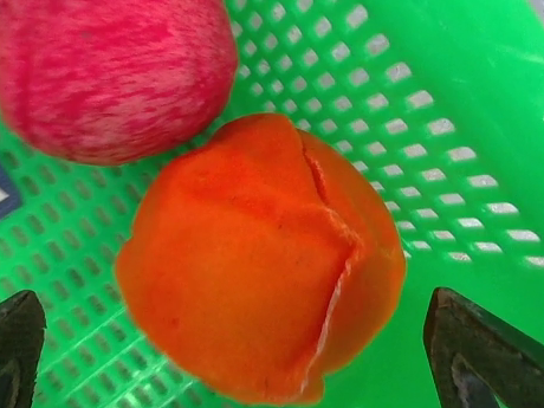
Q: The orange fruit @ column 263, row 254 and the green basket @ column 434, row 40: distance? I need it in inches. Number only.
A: 2.2
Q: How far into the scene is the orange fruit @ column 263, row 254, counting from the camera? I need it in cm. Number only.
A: 10.2
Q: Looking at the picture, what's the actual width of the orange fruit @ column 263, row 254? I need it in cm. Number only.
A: 6.4
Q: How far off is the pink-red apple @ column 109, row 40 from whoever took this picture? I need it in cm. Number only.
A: 10.2
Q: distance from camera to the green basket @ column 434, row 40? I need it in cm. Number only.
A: 8.5
